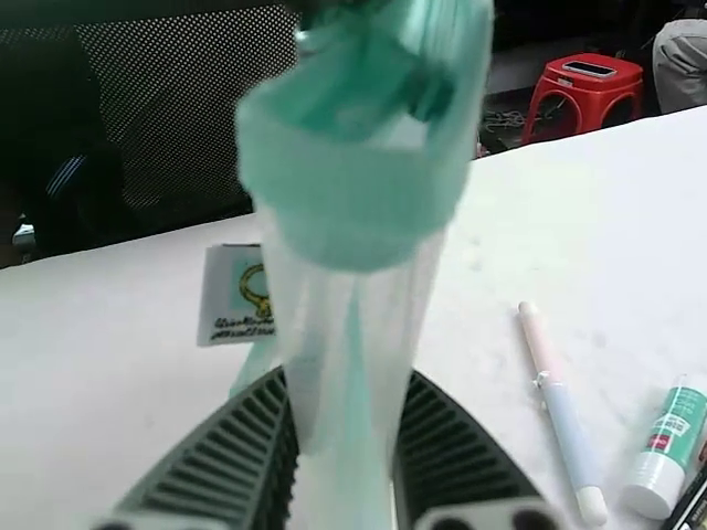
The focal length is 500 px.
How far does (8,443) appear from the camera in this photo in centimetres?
28.0

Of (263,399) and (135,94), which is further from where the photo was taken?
(135,94)

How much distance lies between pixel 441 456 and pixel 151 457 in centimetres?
21.3

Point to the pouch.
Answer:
(354,178)

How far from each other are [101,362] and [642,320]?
358mm

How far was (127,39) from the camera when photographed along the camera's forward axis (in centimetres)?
44.1

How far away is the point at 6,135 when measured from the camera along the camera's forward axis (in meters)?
0.52

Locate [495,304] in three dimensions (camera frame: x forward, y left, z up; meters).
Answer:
(0.361, -0.101, -0.025)

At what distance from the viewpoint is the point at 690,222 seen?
42.5cm

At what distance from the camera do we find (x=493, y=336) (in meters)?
0.34

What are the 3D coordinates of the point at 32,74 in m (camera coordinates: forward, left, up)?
(0.453, 0.293, 0.177)

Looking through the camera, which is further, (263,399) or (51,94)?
(51,94)

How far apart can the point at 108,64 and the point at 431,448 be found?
0.49 m

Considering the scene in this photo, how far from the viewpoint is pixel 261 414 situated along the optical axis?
0.11 metres

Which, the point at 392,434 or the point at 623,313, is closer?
the point at 392,434

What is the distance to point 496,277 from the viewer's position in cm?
38.5

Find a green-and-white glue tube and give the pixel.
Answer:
(665, 447)

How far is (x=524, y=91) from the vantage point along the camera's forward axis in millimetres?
2194

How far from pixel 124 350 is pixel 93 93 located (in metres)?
0.30

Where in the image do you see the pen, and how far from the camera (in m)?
(558,414), 0.273 m
